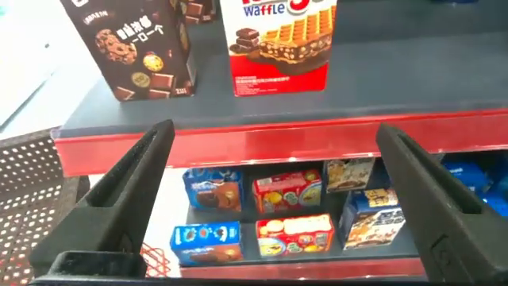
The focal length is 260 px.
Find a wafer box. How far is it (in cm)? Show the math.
Location: (279, 44)
Endpoints: (228, 48), (330, 48)
Apparent span = 330 - 228 = 102 px
True span ≈ 9.1 cm
Distance = focal length * true span / apparent span = 260 * 9.1 / 102 = 23.2 cm
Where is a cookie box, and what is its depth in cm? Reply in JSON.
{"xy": [136, 48], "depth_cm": 24.0}
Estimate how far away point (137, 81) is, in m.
0.265
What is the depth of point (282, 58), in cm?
23.9
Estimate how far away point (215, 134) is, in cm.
25.0
